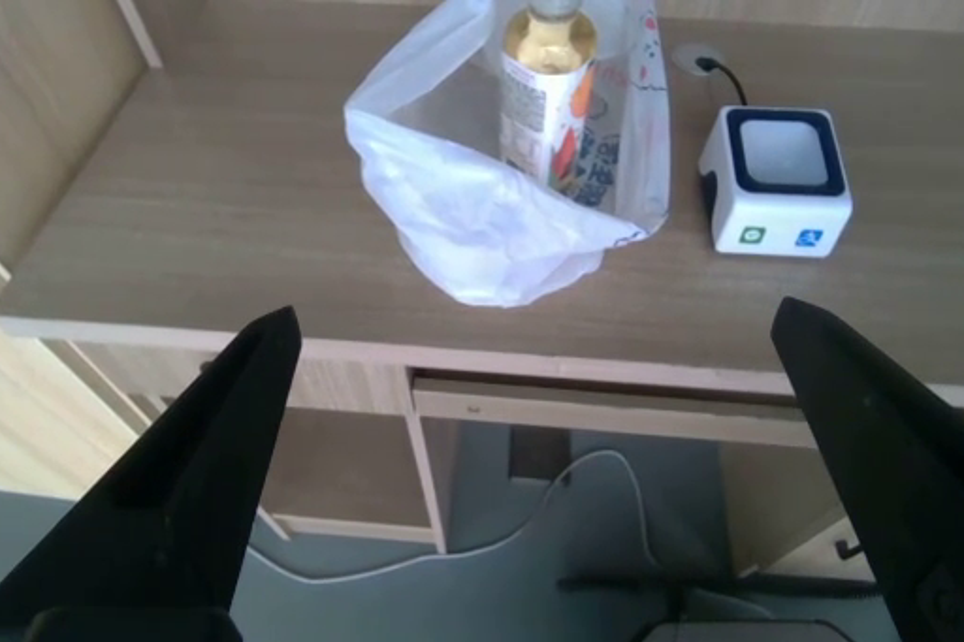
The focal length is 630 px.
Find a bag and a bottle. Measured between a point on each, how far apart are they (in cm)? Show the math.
Bag: pixel (503, 241), depth ≈ 42.8 cm
Bottle: pixel (548, 49), depth ≈ 45.0 cm
Difference in the image plane ≈ 14.8 cm
Depth difference = 45.0 - 42.8 = 2.2 cm
Total distance = √(difference in the image plane² + depth difference²) = √(14.8² + 2.2²) = 15.0 cm
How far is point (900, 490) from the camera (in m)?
0.092
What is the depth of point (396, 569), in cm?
108.8
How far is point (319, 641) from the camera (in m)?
1.027
